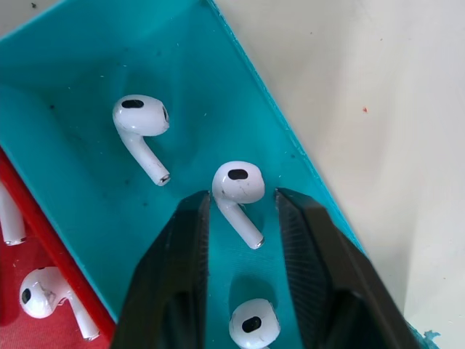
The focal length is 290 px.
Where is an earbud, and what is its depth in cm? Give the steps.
Pixel: (237, 187)
Opposite edges: (238, 161), (238, 233)
Apparent size = 233 - 161 = 72 px
True size ≈ 2.7 cm
Distance = focal length × true size / apparent size = 290 × 2.7 / 72 = 10.9 cm
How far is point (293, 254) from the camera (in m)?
0.080
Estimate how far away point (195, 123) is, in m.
0.114
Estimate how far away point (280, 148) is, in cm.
11.5
